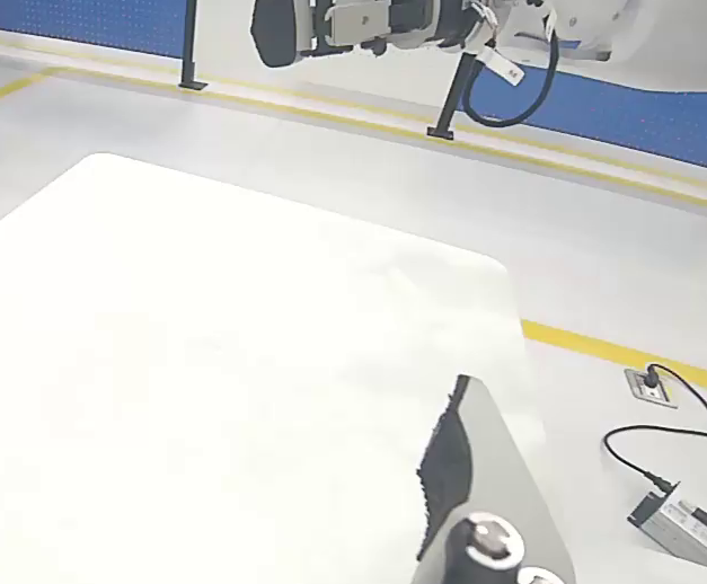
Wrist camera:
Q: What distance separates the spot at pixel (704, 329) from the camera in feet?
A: About 7.0 feet.
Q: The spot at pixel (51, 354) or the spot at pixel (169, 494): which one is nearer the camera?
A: The spot at pixel (169, 494).
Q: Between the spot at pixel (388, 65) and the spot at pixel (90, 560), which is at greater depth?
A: The spot at pixel (388, 65).
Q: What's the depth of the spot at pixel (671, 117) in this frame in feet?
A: About 10.3 feet.
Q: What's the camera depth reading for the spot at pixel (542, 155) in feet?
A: About 10.7 feet.
